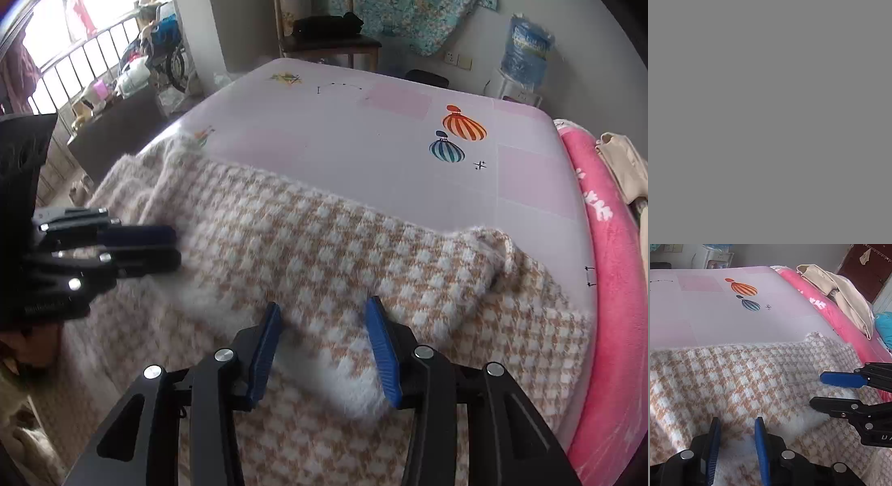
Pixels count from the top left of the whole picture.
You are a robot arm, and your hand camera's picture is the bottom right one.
Could you estimate how far the sweater @ (680, 384) is from the camera in centimeters? Round it. 11 centimetres or so.
What is the true 3D distance from the sweater @ (680, 384) to the spot at (752, 321) in centimeters? Round it. Estimated: 20 centimetres.
What's the distance from my viewpoint to the spot at (717, 402) in centimeters? Round it. That's 13 centimetres.
I need to know which is nearer the camera, the spot at (701, 341) or the spot at (856, 407). I'd say the spot at (856, 407).
